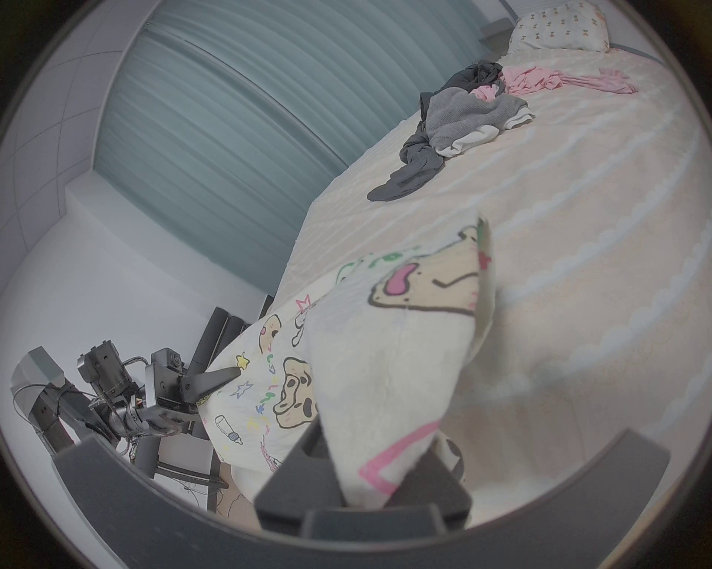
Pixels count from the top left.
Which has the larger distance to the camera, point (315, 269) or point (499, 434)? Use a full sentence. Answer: For point (315, 269) versus point (499, 434), the deeper object is point (315, 269).
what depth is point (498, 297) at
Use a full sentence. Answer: The camera sees point (498, 297) at a depth of 15 cm.
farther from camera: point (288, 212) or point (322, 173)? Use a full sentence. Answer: Comparing point (322, 173) and point (288, 212), the more distant object is point (288, 212).
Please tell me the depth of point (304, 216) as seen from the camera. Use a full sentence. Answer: The range from the camera to point (304, 216) is 163 cm.
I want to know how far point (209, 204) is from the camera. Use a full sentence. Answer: Point (209, 204) lies at roughly 142 cm from the camera.
